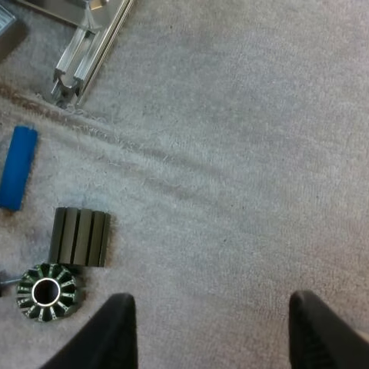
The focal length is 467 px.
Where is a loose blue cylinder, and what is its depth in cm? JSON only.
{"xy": [16, 166], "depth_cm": 35.8}
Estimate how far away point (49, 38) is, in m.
0.40
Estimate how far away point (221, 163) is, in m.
0.38
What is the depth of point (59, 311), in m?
0.32
